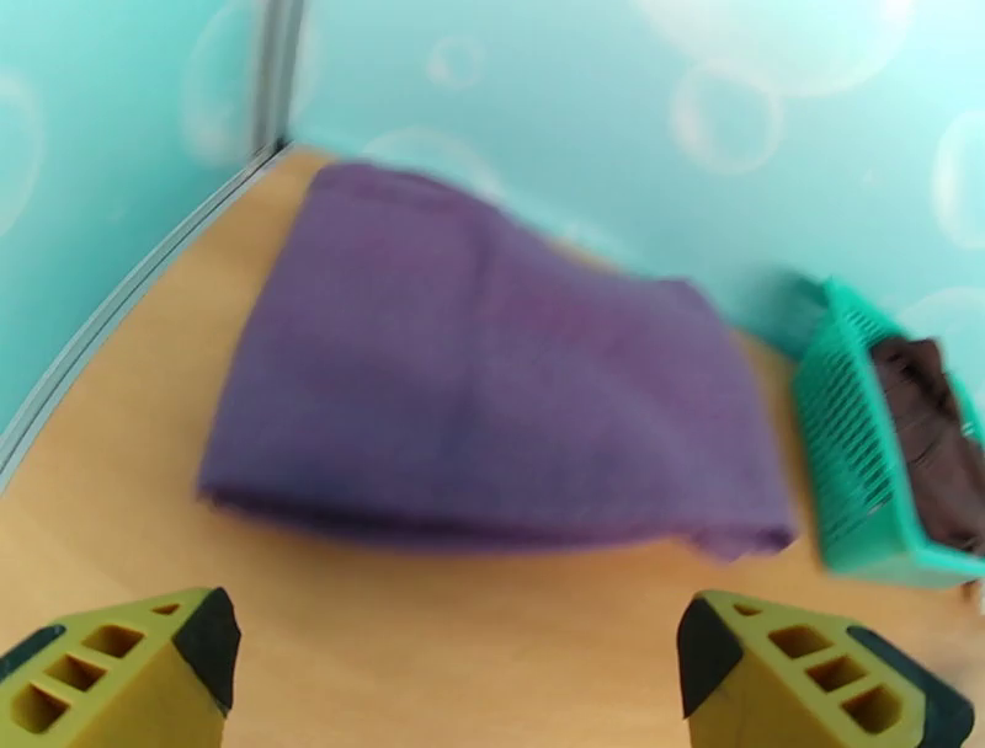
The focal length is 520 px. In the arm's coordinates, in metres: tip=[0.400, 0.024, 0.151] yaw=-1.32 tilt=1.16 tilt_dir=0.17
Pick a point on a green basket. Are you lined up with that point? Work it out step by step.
Green basket: at (873, 539)
Going straight down, the gripper lands at: (400, 683)
Gap right in the picture: about 0.297 m
Gap up in the picture: about 0.049 m
Picture right, in the arm's axes = (cos(yaw), sin(yaw)) = (cos(-1.32), sin(-1.32)) = (0.248, -0.969)
Picture up, in the arm's axes = (-sin(yaw), cos(yaw)) = (0.969, 0.248)
Move = gap right * picture right + gap up * picture up = 0.297 * (0.248, -0.969) + 0.049 * (0.969, 0.248) = (0.121, -0.276) m
Goal = tip + move = (0.400, 0.024) + (0.121, -0.276) = (0.521, -0.252) m
Length of the move = sqrt(0.121^2 + (-0.276)^2) = 0.301 m
Lined up (within 0.02 m)? 0.301 >= 0.02, so no
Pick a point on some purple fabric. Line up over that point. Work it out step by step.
Purple fabric: at (442, 383)
Going straight down, the gripper lands at: (400, 683)
Gap right in the picture: about 0.010 m
Gap up in the picture: about 0.142 m
Picture right, in the arm's axes = (cos(yaw), sin(yaw)) = (cos(-1.32), sin(-1.32)) = (0.248, -0.969)
Picture up, in the arm's axes = (-sin(yaw), cos(yaw)) = (0.969, 0.248)
Move = gap right * picture right + gap up * picture up = 0.010 * (0.248, -0.969) + 0.142 * (0.969, 0.248) = (0.140, 0.026) m
Goal = tip + move = (0.400, 0.024) + (0.140, 0.026) = (0.540, 0.050) m
Length of the move = sqrt(0.140^2 + 0.026^2) = 0.142 m
Already lined up (within 0.02 m)? 0.142 >= 0.02, so no
